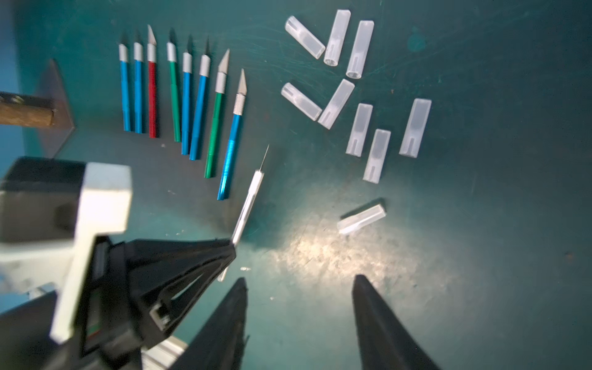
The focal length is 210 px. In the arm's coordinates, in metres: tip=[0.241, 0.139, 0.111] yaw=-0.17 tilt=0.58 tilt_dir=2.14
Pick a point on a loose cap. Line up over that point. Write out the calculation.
Loose cap: pixel (361, 219)
Where the gripper would land: (344, 227)
Offset right in the image: about 0.016 m
Offset up in the image: about 0.010 m
Image right, in the arm's axes = (cos(yaw), sin(yaw)) = (cos(-0.17), sin(-0.17)) = (0.986, -0.169)
Image up, in the arm's axes = (-sin(yaw), cos(yaw)) = (0.169, 0.986)
Move = offset right * image right + offset up * image up = 0.016 * (0.986, -0.169) + 0.010 * (0.169, 0.986) = (0.017, 0.007) m
Goal = tip + move = (0.241, 0.139) + (0.017, 0.007) = (0.258, 0.146) m
Length of the move = sqrt(0.017^2 + 0.007^2) = 0.018 m
Already lined up (within 0.02 m)? 0.018 < 0.02, so yes
